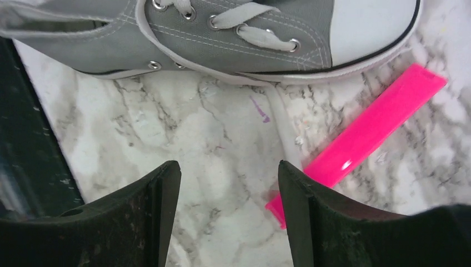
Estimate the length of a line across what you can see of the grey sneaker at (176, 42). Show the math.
Real size: about 24.0 cm
Endpoints: (23, 42), (405, 42)
Size in pixels = 405 - 23 = 382 px
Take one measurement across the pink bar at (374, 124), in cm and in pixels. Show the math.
Real size: about 2.4 cm
Endpoints: (362, 112), (386, 137)
Size in pixels = sqrt((386 - 362)^2 + (137 - 112)^2) = 35 px
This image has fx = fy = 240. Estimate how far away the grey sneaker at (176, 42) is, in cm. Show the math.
Distance from the camera = focal length * real size / size in pixels = 240 * 24.0 / 382 = 15.1 cm
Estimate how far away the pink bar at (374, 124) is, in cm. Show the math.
Distance from the camera = focal length * real size / size in pixels = 240 * 2.4 / 35 = 16.5 cm
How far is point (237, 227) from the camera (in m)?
0.224
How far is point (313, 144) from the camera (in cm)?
20.1
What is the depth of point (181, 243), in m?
0.234
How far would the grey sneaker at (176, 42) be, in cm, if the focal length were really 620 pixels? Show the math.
Distance from the camera = focal length * real size / size in pixels = 620 * 24.0 / 382 = 39.0 cm
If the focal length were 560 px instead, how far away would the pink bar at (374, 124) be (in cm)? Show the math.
Distance from the camera = focal length * real size / size in pixels = 560 * 2.4 / 35 = 38.4 cm
